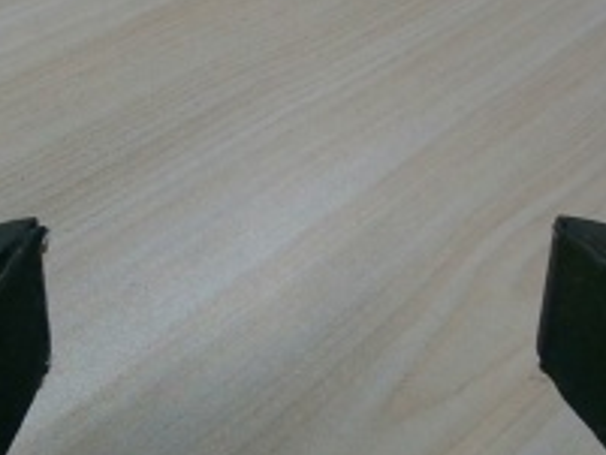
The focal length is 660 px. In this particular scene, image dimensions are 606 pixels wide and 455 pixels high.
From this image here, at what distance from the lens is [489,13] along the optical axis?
223mm

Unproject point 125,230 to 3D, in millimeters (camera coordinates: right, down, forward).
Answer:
(-41, 1, 146)

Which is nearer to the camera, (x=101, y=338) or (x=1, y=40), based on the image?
(x=101, y=338)

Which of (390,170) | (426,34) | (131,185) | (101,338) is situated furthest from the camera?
(426,34)

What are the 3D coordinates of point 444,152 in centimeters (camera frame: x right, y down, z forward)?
(3.8, -2.1, 18.3)

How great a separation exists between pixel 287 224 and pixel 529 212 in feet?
0.22

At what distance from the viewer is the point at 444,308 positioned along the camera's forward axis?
6.14 inches

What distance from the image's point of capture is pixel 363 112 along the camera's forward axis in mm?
184

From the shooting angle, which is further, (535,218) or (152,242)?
(535,218)

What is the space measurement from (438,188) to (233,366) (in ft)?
0.24

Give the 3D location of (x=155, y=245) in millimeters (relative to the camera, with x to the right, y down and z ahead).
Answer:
(-33, 4, 146)

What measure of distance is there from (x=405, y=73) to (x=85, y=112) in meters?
0.09

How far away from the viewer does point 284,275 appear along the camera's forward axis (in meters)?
0.15

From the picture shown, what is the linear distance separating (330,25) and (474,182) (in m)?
0.07

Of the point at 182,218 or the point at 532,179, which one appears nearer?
the point at 182,218

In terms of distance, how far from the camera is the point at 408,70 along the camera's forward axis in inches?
7.76

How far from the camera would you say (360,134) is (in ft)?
0.59

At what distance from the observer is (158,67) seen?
0.17 meters

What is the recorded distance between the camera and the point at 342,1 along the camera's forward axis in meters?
0.21

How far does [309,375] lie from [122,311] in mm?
41

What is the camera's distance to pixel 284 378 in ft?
0.45

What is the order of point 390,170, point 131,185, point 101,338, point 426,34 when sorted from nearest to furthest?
point 101,338 → point 131,185 → point 390,170 → point 426,34

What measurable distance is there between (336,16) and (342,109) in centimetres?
3.9
